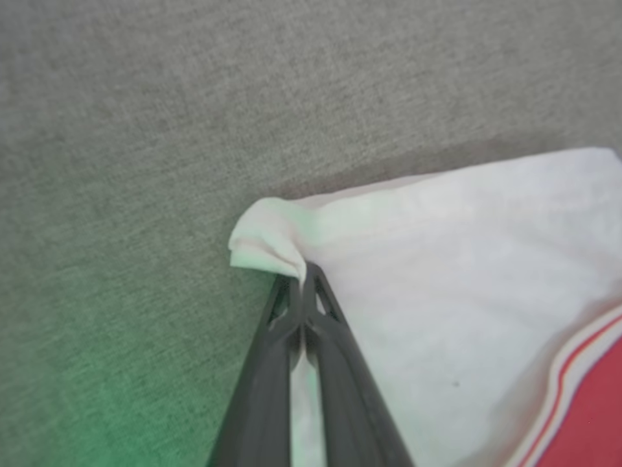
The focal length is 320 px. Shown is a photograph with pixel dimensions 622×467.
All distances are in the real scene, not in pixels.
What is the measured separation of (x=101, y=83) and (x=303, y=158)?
6.7 cm

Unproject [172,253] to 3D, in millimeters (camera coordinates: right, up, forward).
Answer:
(-44, -6, 101)

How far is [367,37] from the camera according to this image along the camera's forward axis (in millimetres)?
120

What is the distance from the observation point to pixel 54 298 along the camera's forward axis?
9.2 centimetres

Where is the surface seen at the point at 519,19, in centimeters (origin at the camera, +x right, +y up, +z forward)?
(9.8, 10.1, 14.4)

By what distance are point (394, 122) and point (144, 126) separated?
0.294ft

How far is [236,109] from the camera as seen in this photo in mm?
105

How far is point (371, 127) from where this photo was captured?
12.1 centimetres

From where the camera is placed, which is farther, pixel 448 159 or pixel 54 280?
pixel 448 159

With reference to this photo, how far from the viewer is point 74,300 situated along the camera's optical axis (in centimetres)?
9.3

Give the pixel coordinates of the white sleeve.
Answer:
[440,259]

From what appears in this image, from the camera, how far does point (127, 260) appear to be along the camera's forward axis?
97mm

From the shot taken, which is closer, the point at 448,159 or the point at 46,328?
the point at 46,328

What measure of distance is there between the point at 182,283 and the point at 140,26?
0.083 m

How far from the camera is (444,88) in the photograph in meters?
0.131

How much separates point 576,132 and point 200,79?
0.582ft

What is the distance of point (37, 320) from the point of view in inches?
3.56
